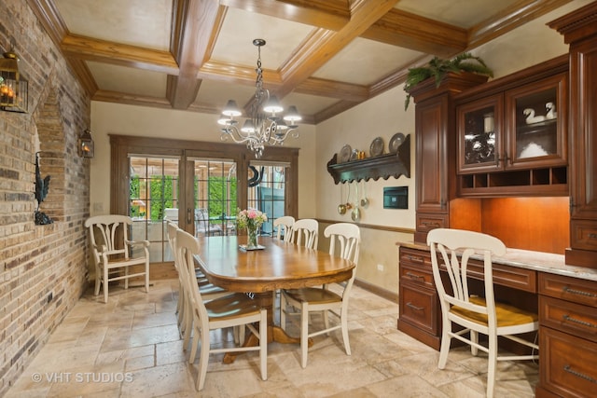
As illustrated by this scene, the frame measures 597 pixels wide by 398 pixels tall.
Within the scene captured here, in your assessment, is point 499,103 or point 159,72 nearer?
point 499,103

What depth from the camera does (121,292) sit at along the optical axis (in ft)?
14.3

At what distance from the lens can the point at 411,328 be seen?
2.97m

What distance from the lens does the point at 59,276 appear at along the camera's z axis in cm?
324

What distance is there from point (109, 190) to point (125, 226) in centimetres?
60

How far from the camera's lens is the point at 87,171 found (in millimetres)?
4539

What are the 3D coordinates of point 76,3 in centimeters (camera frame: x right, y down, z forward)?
(-177, -157, 264)

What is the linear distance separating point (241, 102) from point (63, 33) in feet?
8.03

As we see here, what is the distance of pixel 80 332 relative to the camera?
3059 mm

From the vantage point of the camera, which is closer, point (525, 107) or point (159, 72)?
point (525, 107)

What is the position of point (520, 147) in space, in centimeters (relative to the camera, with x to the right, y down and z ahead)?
(161, -37, 240)

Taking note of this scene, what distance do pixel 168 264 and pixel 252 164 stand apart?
2098 millimetres

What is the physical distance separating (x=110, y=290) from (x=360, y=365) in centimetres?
360

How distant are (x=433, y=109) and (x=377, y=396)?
2366 mm

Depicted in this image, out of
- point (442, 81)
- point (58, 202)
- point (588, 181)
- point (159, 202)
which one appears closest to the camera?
point (588, 181)

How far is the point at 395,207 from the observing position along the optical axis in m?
4.05

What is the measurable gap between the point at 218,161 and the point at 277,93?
5.73 feet

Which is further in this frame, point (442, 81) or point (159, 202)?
point (159, 202)

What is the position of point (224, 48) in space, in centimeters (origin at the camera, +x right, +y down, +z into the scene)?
(-76, -153, 337)

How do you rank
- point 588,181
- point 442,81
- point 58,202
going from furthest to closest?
point 58,202 → point 442,81 → point 588,181

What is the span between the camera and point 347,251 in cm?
294

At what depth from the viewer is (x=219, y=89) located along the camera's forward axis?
4.57 metres

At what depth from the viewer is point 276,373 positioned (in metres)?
2.34
